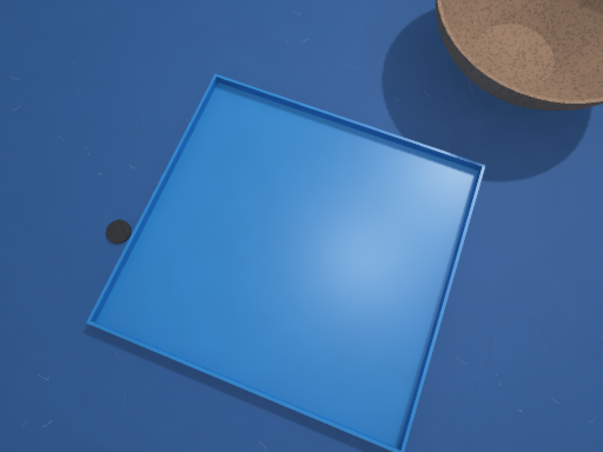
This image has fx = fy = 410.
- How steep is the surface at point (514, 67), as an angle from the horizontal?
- about 0 deg
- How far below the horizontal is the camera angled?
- about 74 deg
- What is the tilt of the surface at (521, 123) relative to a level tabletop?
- about 0 deg
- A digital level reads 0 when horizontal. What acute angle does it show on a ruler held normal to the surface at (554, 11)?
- about 51 deg
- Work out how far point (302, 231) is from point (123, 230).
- about 13.4cm
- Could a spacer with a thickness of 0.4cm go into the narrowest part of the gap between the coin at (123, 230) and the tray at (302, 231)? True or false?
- true
